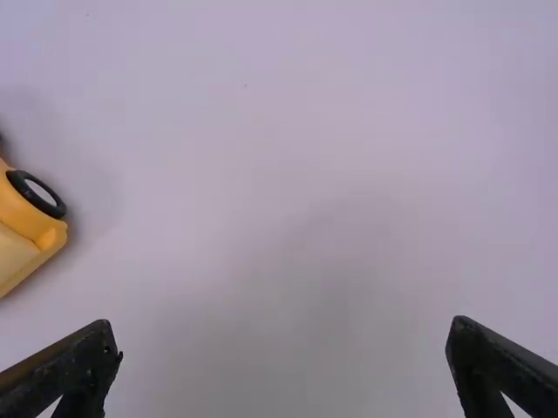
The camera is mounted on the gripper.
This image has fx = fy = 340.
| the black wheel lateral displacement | Left: 10.2 centimeters. |
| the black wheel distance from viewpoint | 14.0 centimeters. |
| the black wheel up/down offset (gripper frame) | Up: 1.9 centimeters. |
